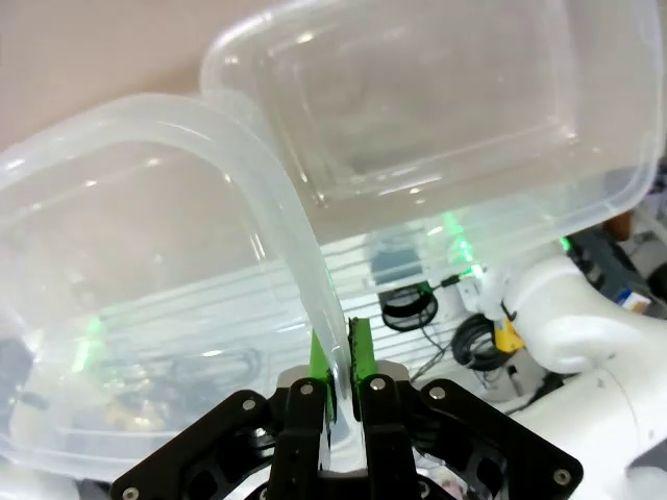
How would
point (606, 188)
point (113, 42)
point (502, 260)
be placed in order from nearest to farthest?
1. point (113, 42)
2. point (606, 188)
3. point (502, 260)

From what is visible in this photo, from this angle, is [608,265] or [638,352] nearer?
[638,352]

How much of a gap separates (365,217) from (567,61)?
0.26m

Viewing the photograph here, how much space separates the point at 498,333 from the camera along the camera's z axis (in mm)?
626

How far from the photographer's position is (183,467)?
7.9 cm

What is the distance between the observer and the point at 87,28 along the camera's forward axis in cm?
22.7

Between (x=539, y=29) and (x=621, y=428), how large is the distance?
359mm

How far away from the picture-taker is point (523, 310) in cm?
39.8

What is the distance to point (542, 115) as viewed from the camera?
31.0 cm

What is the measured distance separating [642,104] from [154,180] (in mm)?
421

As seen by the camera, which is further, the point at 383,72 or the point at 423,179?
the point at 423,179

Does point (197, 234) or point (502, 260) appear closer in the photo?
point (197, 234)

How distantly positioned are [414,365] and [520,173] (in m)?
0.49

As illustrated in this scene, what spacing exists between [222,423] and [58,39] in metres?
0.34

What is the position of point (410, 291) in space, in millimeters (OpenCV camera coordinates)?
(107, 47, 526)

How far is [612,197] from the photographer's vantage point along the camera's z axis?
266 mm

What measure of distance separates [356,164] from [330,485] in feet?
0.95

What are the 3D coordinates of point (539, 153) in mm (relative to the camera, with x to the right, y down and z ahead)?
(207, -105, 335)

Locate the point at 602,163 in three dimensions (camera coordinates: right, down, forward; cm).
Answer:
(26.1, -9.2, 29.5)

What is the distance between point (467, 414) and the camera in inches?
3.58

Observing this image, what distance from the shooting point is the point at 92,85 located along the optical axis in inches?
10.16

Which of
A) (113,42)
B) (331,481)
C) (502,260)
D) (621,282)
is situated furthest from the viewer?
(621,282)

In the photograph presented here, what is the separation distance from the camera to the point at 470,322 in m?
0.67
